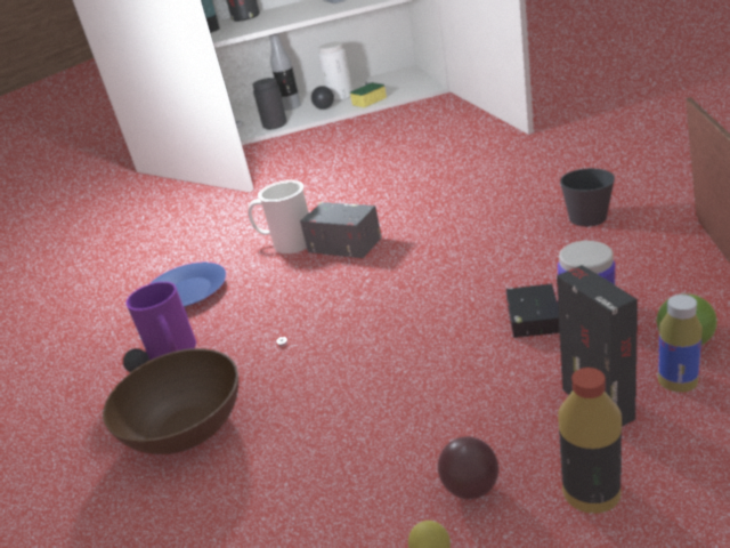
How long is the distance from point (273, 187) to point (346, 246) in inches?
7.78

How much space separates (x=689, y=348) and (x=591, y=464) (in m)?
0.22

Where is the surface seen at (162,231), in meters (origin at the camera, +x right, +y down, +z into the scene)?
(-0.438, -0.093, 1.544)

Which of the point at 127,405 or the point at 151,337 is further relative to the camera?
the point at 151,337

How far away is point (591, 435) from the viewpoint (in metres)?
0.69

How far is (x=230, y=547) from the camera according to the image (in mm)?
788

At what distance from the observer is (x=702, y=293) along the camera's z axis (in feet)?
3.34

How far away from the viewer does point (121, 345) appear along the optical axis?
1183mm

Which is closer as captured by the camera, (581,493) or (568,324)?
(581,493)

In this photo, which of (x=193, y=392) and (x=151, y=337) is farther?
(x=151, y=337)

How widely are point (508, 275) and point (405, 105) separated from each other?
945 mm

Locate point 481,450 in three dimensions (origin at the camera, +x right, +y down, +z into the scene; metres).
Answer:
(0.124, 0.188, 0.760)

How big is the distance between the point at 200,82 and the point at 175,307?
0.65 metres

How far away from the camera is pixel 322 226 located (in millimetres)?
1286

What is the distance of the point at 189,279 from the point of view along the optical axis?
1327mm

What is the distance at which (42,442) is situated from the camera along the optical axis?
100.4 cm

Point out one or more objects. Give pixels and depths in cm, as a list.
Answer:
- box (599, 335): 77.7 cm
- bottle (590, 444): 69.1 cm
- bowl (172, 401): 101.3 cm
- ball (468, 467): 74.8 cm

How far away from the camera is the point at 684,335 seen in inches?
32.34
